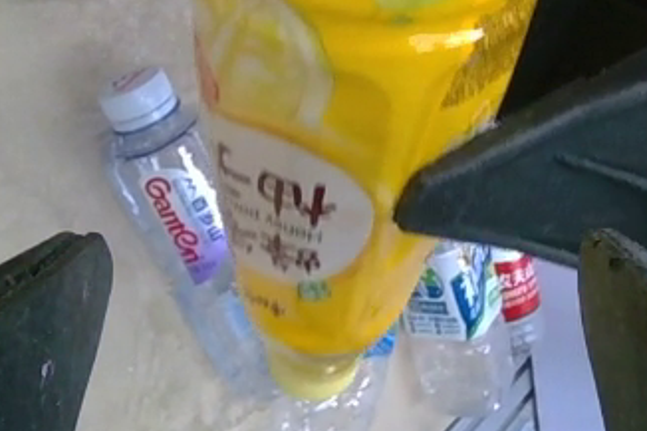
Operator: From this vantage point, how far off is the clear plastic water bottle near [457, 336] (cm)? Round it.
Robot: 60
